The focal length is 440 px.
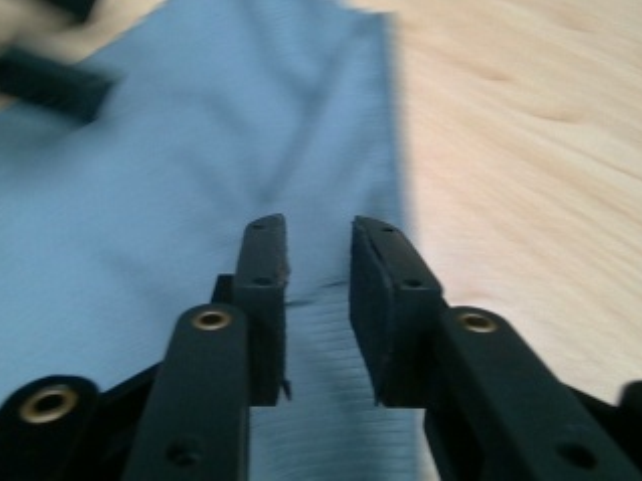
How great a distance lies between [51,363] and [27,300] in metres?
0.024

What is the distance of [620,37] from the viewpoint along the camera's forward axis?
0.224m

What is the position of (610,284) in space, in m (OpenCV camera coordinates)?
(0.101, 0.016, 0.162)

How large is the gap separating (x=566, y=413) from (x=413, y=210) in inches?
4.64

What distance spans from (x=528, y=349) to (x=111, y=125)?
169 mm

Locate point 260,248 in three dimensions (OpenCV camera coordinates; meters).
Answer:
(-0.012, 0.002, 0.088)

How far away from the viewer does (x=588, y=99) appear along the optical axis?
203mm

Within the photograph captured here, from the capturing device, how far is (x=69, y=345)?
132mm

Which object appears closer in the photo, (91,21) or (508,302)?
(508,302)

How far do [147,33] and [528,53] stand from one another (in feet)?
0.587

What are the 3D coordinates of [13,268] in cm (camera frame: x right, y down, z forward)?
(-10.6, 1.0, 14.1)

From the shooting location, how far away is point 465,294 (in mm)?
155

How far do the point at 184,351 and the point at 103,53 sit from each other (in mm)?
181

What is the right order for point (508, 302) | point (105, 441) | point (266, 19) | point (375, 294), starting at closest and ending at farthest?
1. point (105, 441)
2. point (375, 294)
3. point (508, 302)
4. point (266, 19)

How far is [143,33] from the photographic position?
197mm

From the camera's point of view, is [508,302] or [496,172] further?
[496,172]

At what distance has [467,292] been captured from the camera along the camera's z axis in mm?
155

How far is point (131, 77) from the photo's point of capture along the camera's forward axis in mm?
184

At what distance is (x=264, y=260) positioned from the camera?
8.3 centimetres

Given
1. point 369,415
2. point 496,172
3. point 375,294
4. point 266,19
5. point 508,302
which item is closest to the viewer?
point 375,294

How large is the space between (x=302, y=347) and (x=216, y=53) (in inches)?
5.43

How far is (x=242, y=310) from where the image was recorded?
0.073 metres

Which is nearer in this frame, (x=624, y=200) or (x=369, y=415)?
(x=369, y=415)
